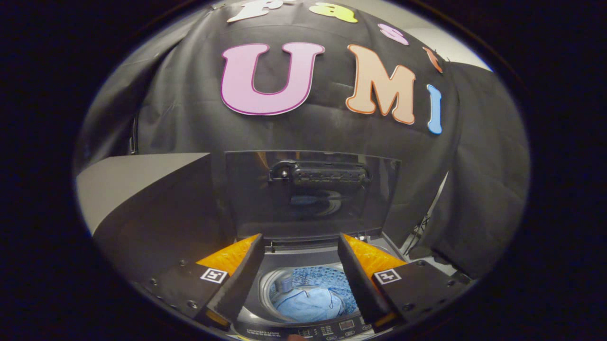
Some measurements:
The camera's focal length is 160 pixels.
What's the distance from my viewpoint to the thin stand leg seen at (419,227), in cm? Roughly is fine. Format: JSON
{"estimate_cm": 78}
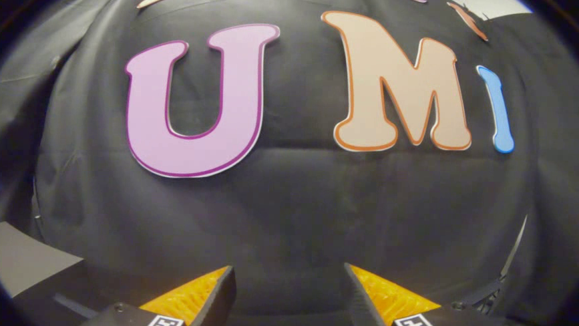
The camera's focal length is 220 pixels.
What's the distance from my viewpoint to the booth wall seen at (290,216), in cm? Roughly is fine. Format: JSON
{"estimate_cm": 31}
